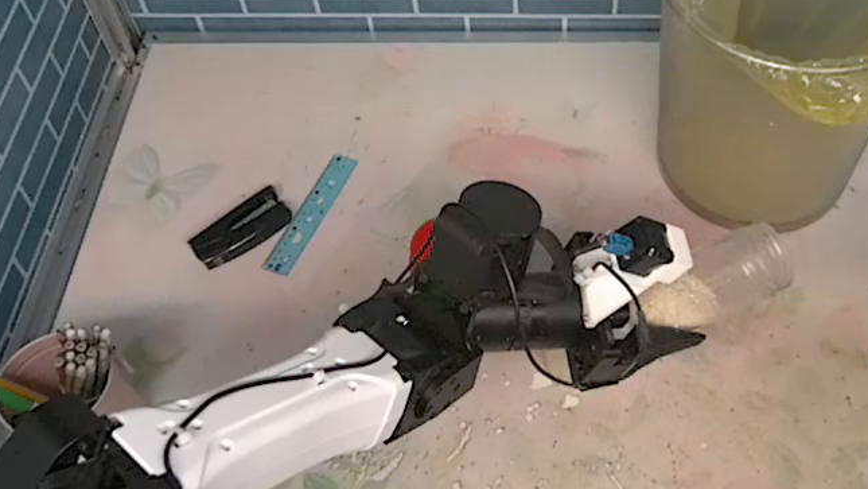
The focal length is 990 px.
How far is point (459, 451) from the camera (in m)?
0.902
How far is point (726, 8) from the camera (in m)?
0.962
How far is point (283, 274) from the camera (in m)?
1.023
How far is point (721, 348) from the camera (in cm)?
97.3
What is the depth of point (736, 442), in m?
0.912
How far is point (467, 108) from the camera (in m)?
1.165
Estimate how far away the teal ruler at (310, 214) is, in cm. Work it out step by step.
Edges: (274, 274), (346, 155)
True size ≈ 15.5 cm
Size in the image = sqrt((346 - 274)^2 + (274 - 155)^2) = 139 px
Distance from the camera = focal length * true size / size in the image = 990 * 15.5 / 139 = 110.4 cm
